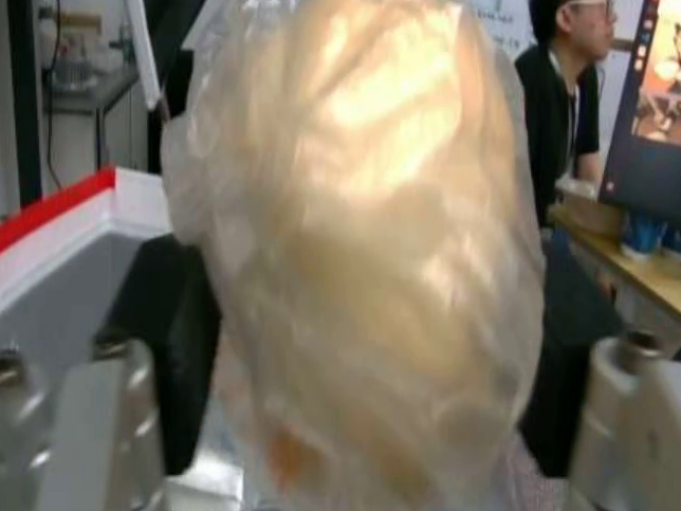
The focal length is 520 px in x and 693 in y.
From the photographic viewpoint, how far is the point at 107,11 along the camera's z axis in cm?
213.9

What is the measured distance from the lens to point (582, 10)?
1580 millimetres

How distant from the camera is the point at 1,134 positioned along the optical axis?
3.218 ft

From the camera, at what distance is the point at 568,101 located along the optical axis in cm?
167.4

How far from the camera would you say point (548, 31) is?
1.65m

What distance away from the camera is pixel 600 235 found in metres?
1.43

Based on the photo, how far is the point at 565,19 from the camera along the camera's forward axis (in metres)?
1.59

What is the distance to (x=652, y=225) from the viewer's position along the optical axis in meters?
1.29

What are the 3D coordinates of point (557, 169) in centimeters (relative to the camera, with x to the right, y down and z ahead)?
(69.3, -20.9, 169.0)

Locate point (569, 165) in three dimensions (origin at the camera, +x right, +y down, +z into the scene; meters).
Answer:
(0.768, -0.230, 1.779)

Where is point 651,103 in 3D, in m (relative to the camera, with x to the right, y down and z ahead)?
(0.678, -0.252, 1.156)

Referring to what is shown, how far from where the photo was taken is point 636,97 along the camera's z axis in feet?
3.82
